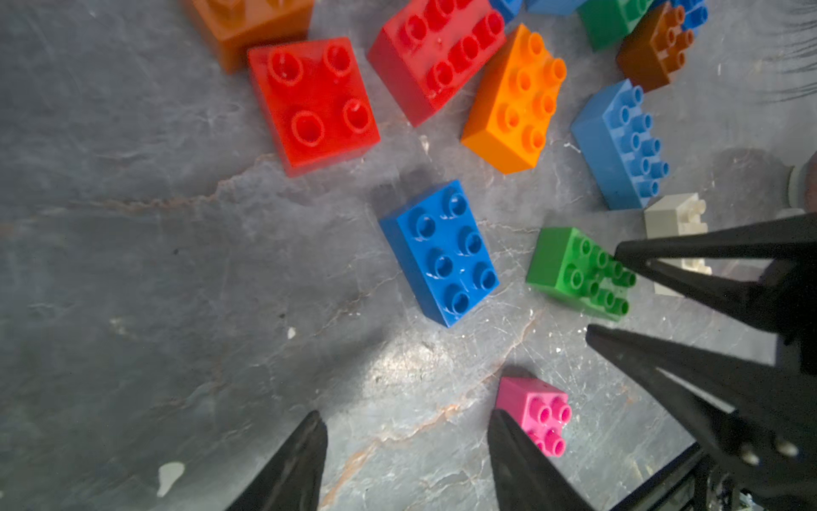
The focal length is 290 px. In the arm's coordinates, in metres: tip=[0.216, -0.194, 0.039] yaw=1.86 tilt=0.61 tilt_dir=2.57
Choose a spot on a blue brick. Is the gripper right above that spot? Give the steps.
Blue brick: pixel (442, 252)
Spot straight below the gripper: (371, 377)
Error right in the image ≈ 0.021 m
Error up in the image ≈ 0.051 m
Image right, in the arm's axes = (cos(yaw), sin(yaw)) = (cos(1.86), sin(1.86)) = (-0.285, 0.958)
Image up, in the arm's axes = (-sin(yaw), cos(yaw)) = (-0.958, -0.285)
Move = error right × image right + error up × image up = 0.021 × (-0.285, 0.958) + 0.051 × (-0.958, -0.285) = (-0.055, 0.006) m
New position = tip + move = (0.216, -0.194) + (-0.055, 0.006) = (0.161, -0.188) m
Length of the move = √((-0.055)² + 0.006²) = 0.055 m
Lined up (within 0.02 m)? 0.055 ≥ 0.02, so no
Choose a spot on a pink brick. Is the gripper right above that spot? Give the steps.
Pink brick: pixel (533, 411)
Spot straight below the gripper: (371, 377)
Error right in the image ≈ 0.076 m
Error up in the image ≈ -0.023 m
Image right, in the arm's axes = (cos(yaw), sin(yaw)) = (cos(1.86), sin(1.86)) = (-0.285, 0.958)
Image up, in the arm's axes = (-sin(yaw), cos(yaw)) = (-0.958, -0.285)
Move = error right × image right + error up × image up = 0.076 × (-0.285, 0.958) + (-0.023) × (-0.958, -0.285) = (0.000, 0.079) m
New position = tip + move = (0.216, -0.194) + (0.000, 0.079) = (0.216, -0.115) m
Length of the move = √(0.000² + 0.079²) = 0.079 m
Lined up (within 0.02 m)? 0.079 ≥ 0.02, so no
